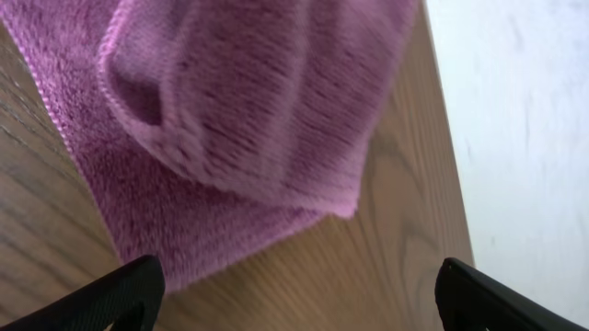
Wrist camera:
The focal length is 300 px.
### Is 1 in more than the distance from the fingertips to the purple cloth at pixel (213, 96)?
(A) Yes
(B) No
(B) No

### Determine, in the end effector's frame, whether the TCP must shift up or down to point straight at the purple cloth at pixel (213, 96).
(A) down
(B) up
(B) up

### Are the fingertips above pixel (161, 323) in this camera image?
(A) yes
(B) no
(A) yes

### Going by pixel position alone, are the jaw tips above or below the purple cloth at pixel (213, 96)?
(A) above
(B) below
(B) below

